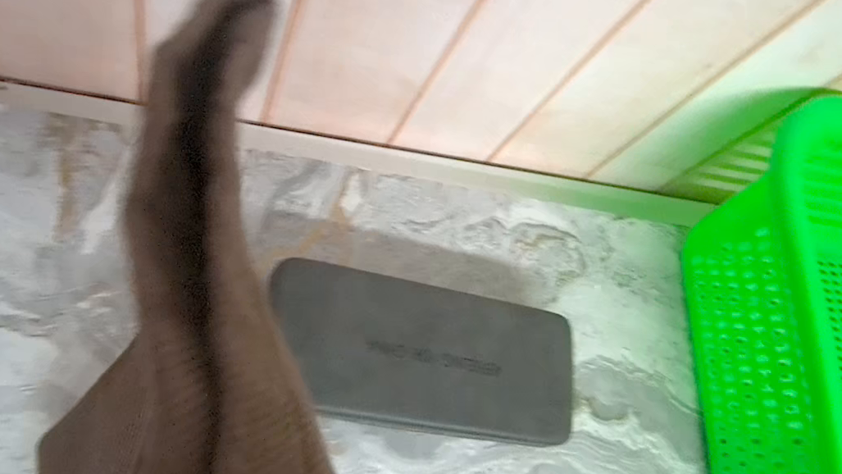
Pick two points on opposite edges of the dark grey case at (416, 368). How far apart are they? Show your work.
True size ≈ 6.3 cm
Edge pixels: (405, 427), (433, 286)
Apparent size = √((433 - 405)² + (427 - 286)²) = 144 px
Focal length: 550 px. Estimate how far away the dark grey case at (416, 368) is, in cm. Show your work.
Distance from the camera = focal length × true size / apparent size = 550 × 6.3 / 144 = 24.1 cm
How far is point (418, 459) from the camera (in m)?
0.279
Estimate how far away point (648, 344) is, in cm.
34.3
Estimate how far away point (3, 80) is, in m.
0.274
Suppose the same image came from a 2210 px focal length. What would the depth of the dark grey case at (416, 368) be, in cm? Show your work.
Distance from the camera = focal length × true size / apparent size = 2210 × 6.3 / 144 = 96.7 cm
